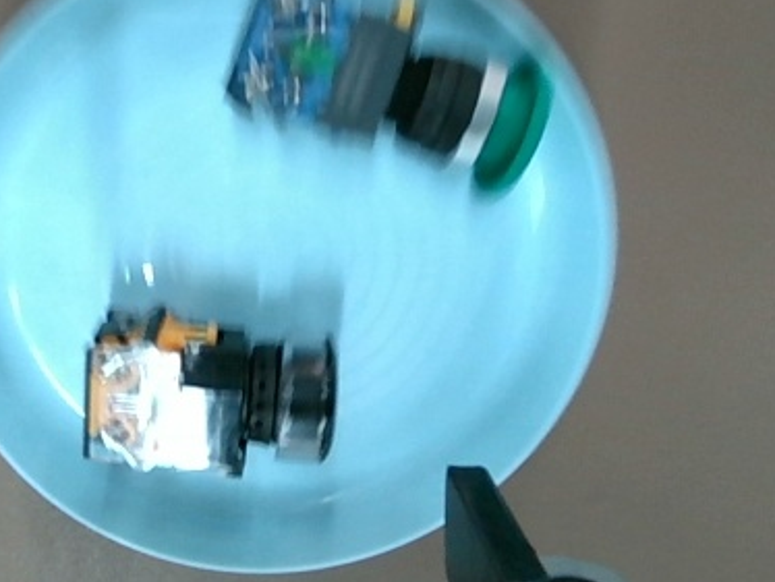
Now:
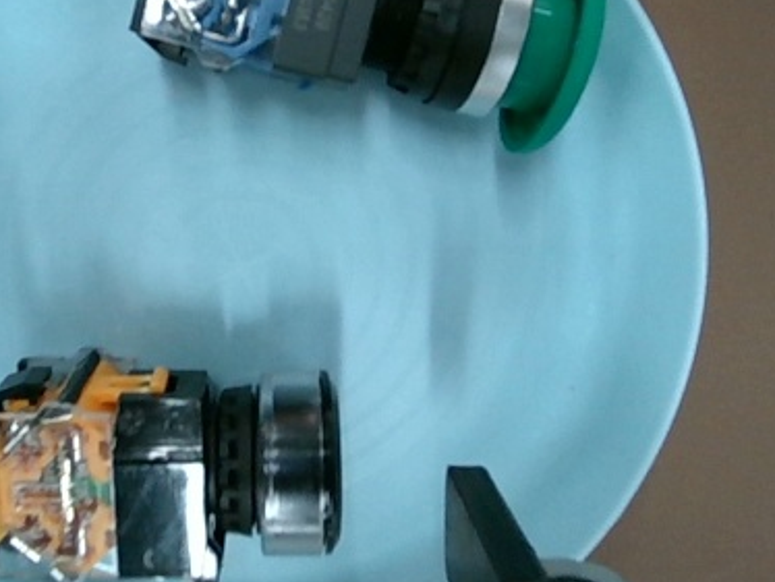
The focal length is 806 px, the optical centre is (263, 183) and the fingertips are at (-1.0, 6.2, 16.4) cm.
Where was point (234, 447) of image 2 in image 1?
[263, 384]
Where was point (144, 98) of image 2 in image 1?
[217, 132]
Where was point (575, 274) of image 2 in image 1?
[515, 284]
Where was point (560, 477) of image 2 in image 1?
[494, 420]
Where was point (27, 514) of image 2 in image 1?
[115, 418]
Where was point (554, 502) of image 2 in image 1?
[487, 438]
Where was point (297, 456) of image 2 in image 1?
[306, 394]
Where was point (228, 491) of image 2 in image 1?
[256, 414]
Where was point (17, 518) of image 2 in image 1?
[108, 420]
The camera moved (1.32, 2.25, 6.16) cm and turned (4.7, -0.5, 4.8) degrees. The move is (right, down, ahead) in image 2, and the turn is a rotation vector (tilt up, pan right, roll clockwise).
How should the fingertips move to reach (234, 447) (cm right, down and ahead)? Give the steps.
Same point in image 1: (263, 384)
Lens distortion: small
Corrected for the turn = (263, 384) rotated by (-4.7, 0.5, -4.8) degrees = (290, 455)
Disparity in x = 290 - 234 = 56 px
Pixels from centre = 290 - 263 = 27 px
Depth = (focal length * move right - pixels from centre * move ahead) / disparity = (806 * 1.32 - 27 * 6.16) / 56 = (1063.92 - 166.32) / 56 = 897.6 / 56 = 16.0 cm
Right of the camera = (x - centre x) * depth / focal length = (234 - 263) * 16.0 / 806 = -0.6 cm
Down from the camera = (y - centre y) * depth / focal length = (447 - 183) * 16.0 / 806 = 5.2 cm
Offset = (right, down, depth) - fingertips = (-0.6, 5.2, 16.0) - (-1.0, 6.2, 16.4) = (0.4, -1.0, -0.4) cm
Is that point where the fingertips would close? yes
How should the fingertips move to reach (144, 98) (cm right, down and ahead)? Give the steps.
Same point in image 1: (217, 132)
Lens distortion: small
Corrected for the turn = (217, 132) rotated by (-4.7, 0.5, -4.8) degrees = (223, 202)
Disparity in y = 202 - 98 = 104 px
Pixels from centre = 202 - 183 = 19 px
Depth = (focal length * move down - pixels from centre * move ahead) / disparity = (806 * 2.25 - 19 * 6.16) / 104 = (1813.5 - 117.04) / 104 = 1696.46 / 104 = 16.3 cm
Right of the camera = (x - centre x) * depth / focal length = (144 - 263) * 16.3 / 806 = -2.4 cm
Down from the camera = (y - centre y) * depth / focal length = (98 - 183) * 16.3 / 806 = -1.7 cm
Offset = (right, down, depth) - fingertips = (-2.4, -1.7, 16.3) - (-1.0, 6.2, 16.4) = (-1.4, -7.9, -0.1) cm
Is that point where the fingertips would close? no
